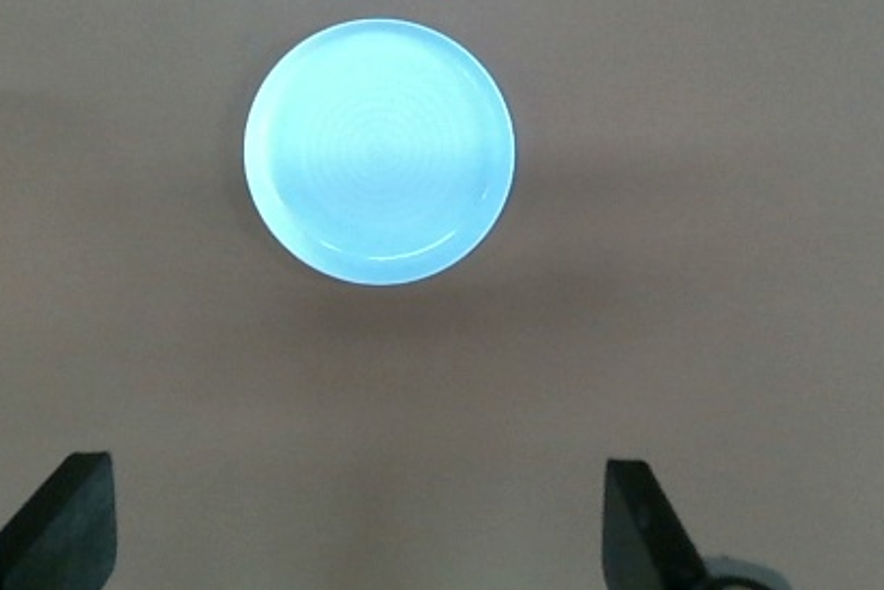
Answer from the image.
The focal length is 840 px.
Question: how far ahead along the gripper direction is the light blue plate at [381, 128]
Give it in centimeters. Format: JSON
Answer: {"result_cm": 43}

